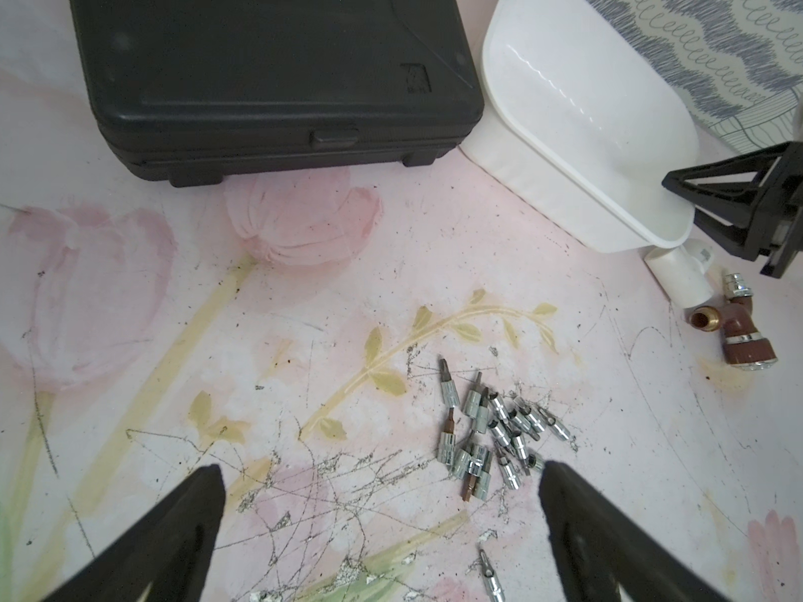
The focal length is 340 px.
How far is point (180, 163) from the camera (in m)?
0.186
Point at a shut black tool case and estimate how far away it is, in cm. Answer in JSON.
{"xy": [272, 79], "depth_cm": 18.0}
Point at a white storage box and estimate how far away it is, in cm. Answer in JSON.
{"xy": [532, 155], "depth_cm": 26.5}
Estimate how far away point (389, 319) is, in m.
0.252
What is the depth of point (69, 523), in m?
0.170
